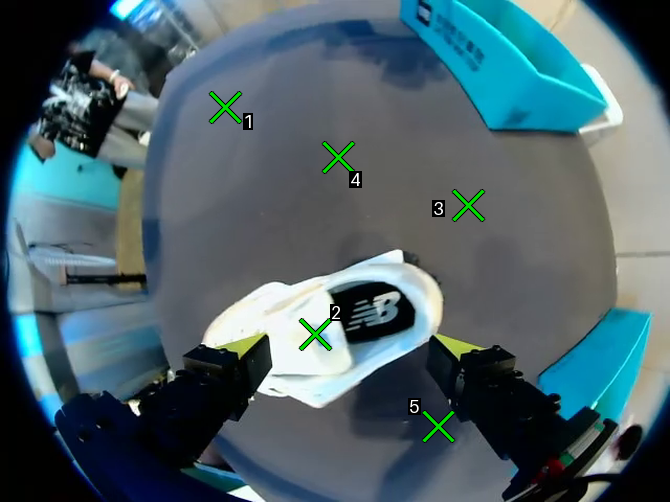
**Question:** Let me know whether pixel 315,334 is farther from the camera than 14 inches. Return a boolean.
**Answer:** False

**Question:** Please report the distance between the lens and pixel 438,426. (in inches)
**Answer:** 9.5 inches, roughly.

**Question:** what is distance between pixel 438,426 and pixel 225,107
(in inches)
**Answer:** 25.3 inches or so.

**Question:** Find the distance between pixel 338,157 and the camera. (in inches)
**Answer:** 10.3 inches from the camera.

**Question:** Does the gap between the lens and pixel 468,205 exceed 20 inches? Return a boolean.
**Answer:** False

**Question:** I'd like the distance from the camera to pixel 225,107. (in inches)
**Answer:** Close to 11.0 inches.

